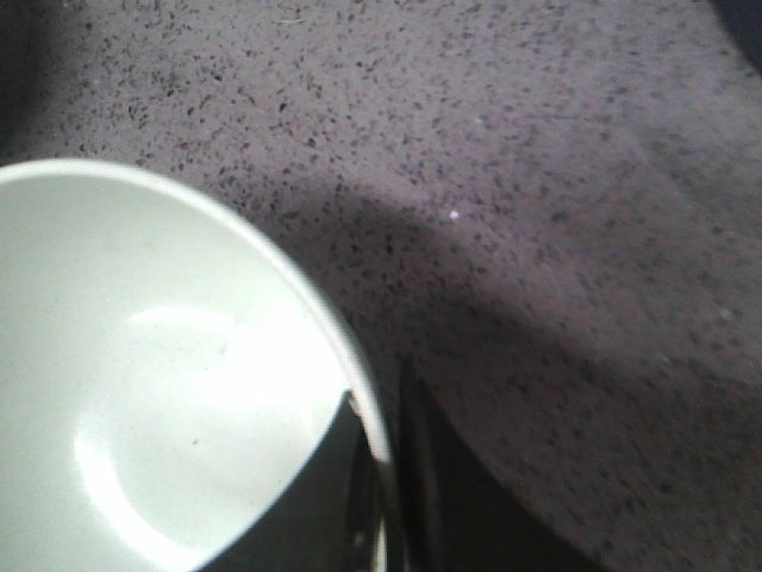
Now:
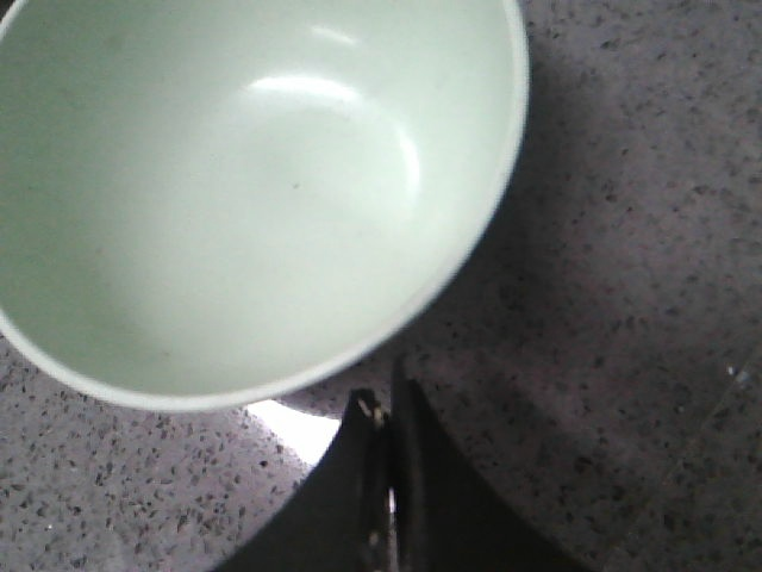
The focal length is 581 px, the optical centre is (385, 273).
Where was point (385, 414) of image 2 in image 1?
on the gripper
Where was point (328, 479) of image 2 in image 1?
on the gripper
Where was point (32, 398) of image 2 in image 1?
out of view
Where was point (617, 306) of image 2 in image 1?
[612, 489]
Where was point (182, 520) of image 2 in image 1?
out of view
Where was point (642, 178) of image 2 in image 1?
[612, 358]
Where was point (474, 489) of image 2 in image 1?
on the gripper
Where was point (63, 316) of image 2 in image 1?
out of view
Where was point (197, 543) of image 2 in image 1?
out of view
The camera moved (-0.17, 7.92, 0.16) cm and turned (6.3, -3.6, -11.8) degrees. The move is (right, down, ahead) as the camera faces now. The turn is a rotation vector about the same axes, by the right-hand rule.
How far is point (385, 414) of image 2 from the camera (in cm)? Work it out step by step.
Same point in image 1: it moves with the camera, so can't triangulate
Depth by eye ≈ 10.1 cm
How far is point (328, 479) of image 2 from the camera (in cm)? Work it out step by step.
Same point in image 1: it moves with the camera, so can't triangulate
Depth by eye ≈ 8.1 cm
